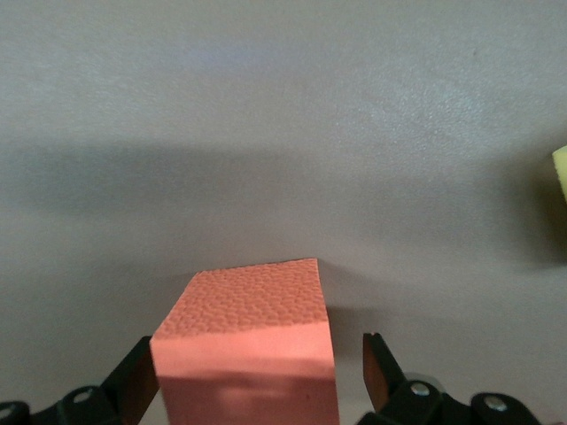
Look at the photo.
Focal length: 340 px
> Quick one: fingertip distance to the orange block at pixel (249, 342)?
0.059 metres.
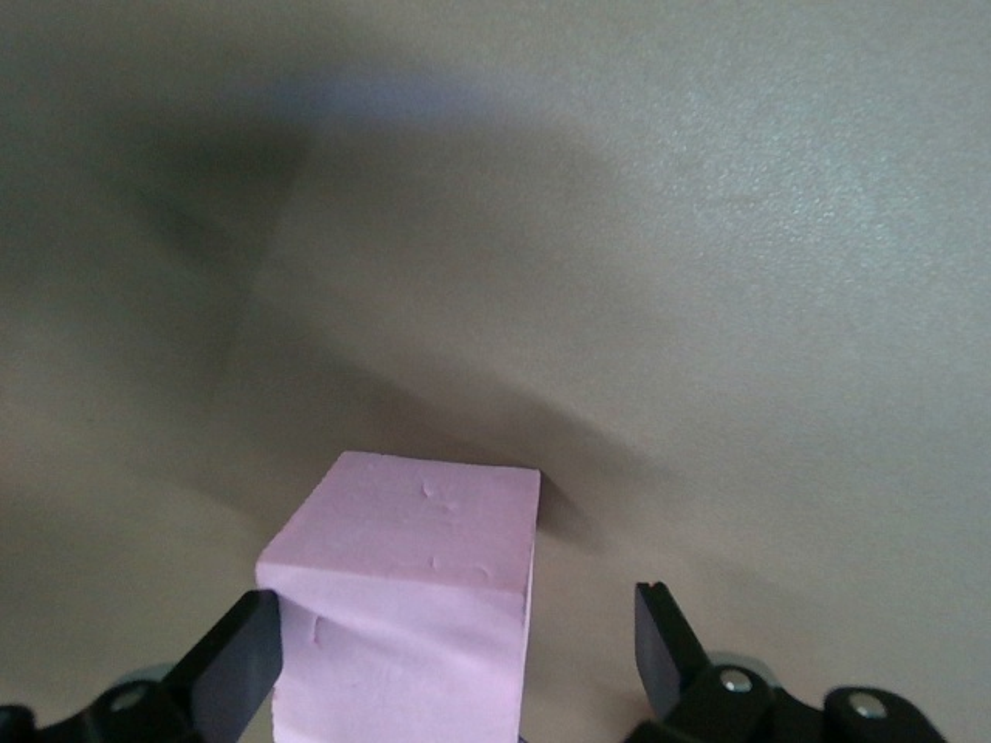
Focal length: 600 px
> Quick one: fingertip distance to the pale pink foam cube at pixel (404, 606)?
0.032 metres.
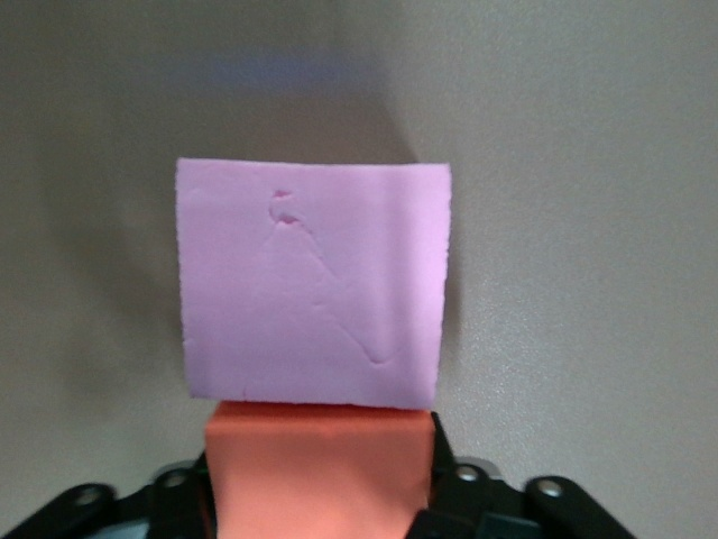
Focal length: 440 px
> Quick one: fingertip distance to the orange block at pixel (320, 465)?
0.054 metres.
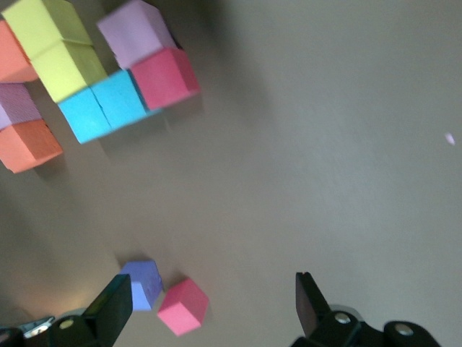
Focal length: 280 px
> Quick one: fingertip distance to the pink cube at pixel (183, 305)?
0.357 metres.
